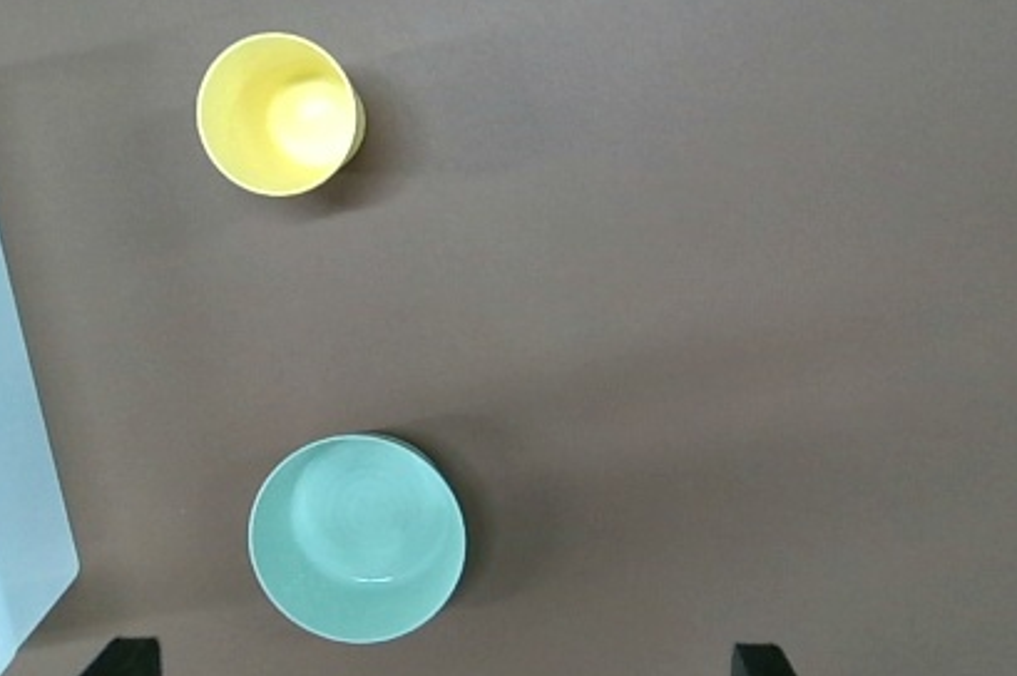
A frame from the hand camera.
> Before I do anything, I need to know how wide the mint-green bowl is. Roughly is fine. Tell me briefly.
Roughly 120 mm.
